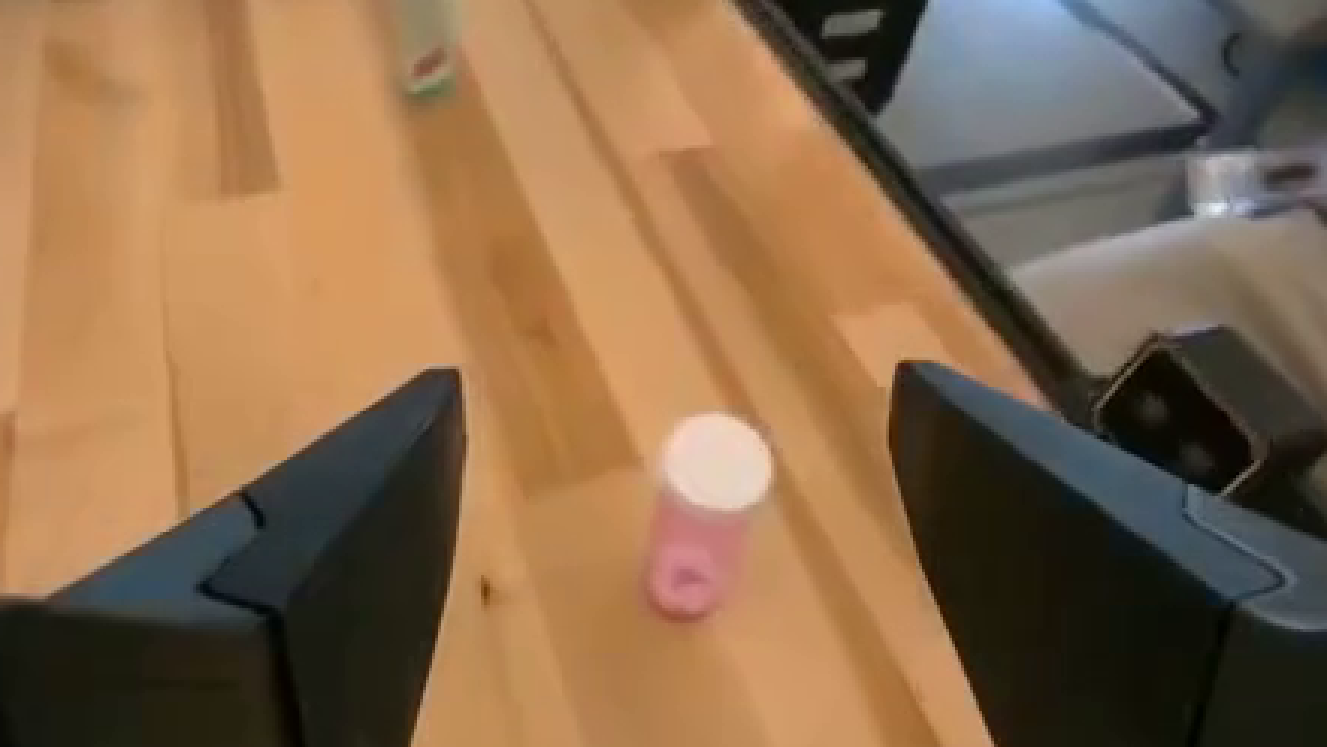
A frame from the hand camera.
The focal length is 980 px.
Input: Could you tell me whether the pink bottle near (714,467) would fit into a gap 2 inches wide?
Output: yes
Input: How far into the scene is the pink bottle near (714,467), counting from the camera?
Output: approximately 9.2 inches
